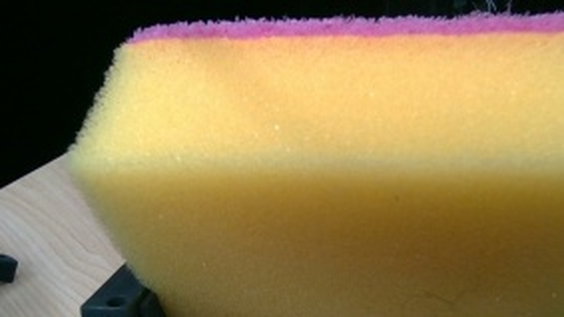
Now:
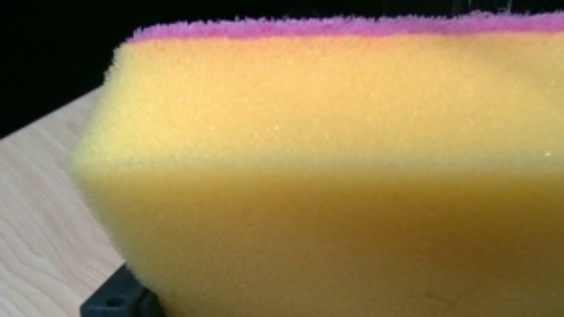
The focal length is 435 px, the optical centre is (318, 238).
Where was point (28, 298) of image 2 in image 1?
[87, 286]
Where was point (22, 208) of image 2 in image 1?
[75, 216]
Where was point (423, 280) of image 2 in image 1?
on the gripper
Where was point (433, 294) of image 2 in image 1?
on the gripper
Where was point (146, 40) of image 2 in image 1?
on the gripper
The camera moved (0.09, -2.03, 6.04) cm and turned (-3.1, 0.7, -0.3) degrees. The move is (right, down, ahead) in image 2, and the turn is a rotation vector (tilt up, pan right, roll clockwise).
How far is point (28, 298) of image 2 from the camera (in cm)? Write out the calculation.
Match in image 1: (87, 286)
Lens distortion: small
Corrected for the turn = (87, 286) rotated by (3.1, -0.7, 0.3) degrees = (81, 261)
Disparity in x = 81 - 28 = 53 px
Pixels from centre = 81 - 318 = -237 px
Depth = (focal length * move right - pixels from centre * move ahead) / disparity = (435 * 0.09 - (-237) * 6.04) / 53 = (39.15 - (-1431.48)) / 53 = 1470.63 / 53 = 27.7 cm
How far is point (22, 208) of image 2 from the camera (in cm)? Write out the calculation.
Match in image 1: (75, 216)
Lens distortion: small
Corrected for the turn = (75, 216) rotated by (3.1, -0.7, 0.3) degrees = (67, 191)
Disparity in x = 67 - 22 = 45 px
Pixels from centre = 67 - 318 = -251 px
Depth = (focal length * move right - pixels from centre * move ahead) / disparity = (435 * 0.09 - (-251) * 6.04) / 45 = (39.15 - (-1516.04)) / 45 = 1555.19 / 45 = 34.6 cm
